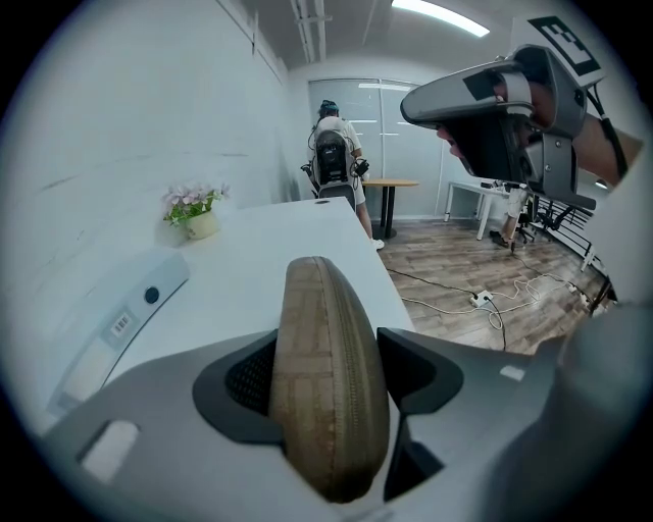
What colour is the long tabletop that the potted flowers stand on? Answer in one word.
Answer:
White
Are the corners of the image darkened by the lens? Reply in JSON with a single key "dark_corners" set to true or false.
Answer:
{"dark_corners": true}
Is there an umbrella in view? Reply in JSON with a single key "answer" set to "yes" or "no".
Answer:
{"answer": "no"}
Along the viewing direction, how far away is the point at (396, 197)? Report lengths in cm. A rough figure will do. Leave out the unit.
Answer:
236
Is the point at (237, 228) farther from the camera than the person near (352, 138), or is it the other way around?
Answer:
person near (352, 138)
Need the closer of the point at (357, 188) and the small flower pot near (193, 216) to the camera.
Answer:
small flower pot near (193, 216)
